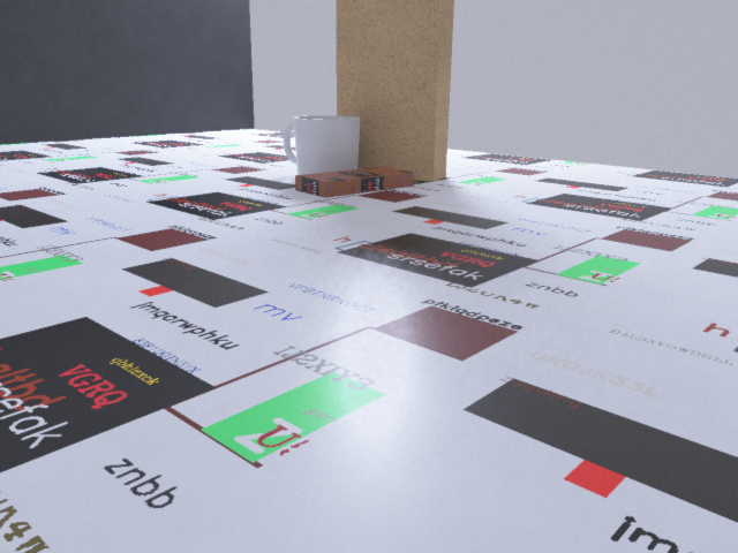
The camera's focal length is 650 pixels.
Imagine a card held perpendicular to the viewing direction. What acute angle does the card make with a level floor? About 73 deg
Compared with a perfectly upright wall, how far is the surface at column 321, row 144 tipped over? About 3 deg
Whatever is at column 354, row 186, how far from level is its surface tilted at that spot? About 90 deg
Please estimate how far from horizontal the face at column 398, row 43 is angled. About 90 deg
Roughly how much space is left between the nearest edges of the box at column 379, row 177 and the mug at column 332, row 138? About 1 centimetre
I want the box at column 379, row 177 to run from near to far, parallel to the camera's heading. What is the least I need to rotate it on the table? About 50 deg
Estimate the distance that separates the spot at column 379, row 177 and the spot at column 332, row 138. About 8 centimetres
